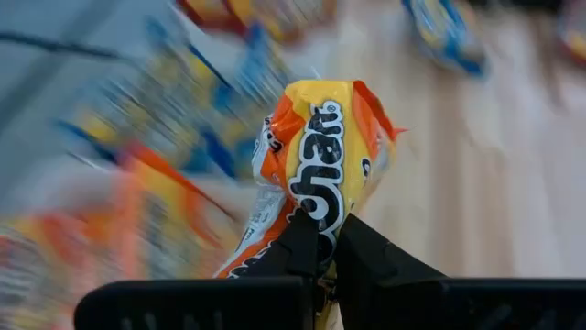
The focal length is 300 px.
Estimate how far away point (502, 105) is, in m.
0.37
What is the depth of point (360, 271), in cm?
6.7
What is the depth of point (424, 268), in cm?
6.3
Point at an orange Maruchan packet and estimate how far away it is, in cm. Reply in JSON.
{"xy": [324, 150], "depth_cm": 9.3}
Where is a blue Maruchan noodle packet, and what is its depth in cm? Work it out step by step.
Location: (442, 17)
Endpoints: (418, 43), (476, 28)
Size in the image = √((476 - 418)² + (43 - 28)²) = 60 px
Real size ≈ 7.5 cm
Distance from the camera = focal length · real size / size in the image = 300 · 7.5 / 60 = 37.5 cm
